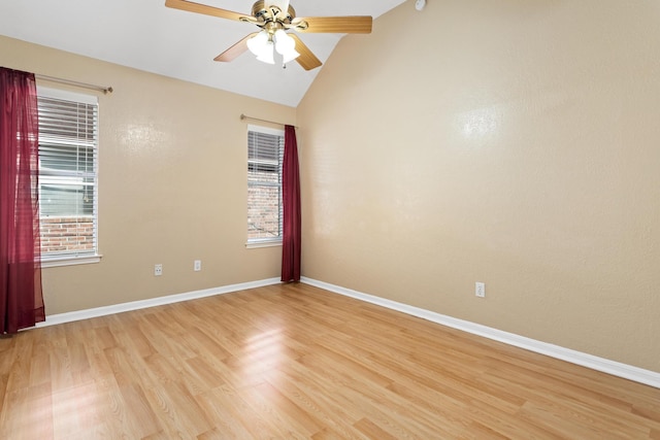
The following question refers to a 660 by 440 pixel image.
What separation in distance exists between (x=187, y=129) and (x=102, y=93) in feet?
2.83

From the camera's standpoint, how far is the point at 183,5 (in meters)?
2.04

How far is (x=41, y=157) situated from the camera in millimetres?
3074

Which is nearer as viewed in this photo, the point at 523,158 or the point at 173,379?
the point at 173,379

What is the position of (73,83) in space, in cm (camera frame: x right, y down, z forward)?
(-247, -131, 313)

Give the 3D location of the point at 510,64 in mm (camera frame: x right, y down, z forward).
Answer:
(1506, -1296, 2703)

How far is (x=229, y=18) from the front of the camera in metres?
2.22

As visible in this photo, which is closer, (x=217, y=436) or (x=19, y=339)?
(x=217, y=436)

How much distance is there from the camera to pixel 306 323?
3.20 m

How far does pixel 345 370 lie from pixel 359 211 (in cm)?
211

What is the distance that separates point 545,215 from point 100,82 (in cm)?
429

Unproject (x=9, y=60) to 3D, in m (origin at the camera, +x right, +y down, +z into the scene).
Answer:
(-2.81, -1.40, 2.85)

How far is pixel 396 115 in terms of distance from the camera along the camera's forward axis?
3.57 meters

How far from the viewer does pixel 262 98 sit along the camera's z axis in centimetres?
448

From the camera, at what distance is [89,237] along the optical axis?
332 centimetres

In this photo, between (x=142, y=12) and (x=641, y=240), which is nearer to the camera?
(x=641, y=240)

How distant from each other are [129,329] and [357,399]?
2.25m

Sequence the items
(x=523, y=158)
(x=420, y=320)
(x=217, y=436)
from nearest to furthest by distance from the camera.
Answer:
(x=217, y=436) → (x=523, y=158) → (x=420, y=320)

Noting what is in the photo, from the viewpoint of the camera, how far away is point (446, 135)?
10.3ft

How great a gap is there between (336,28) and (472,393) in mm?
2585

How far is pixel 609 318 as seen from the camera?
2.29 m

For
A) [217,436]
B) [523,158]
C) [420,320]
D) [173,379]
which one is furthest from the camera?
[420,320]

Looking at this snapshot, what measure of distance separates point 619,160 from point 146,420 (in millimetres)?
3357
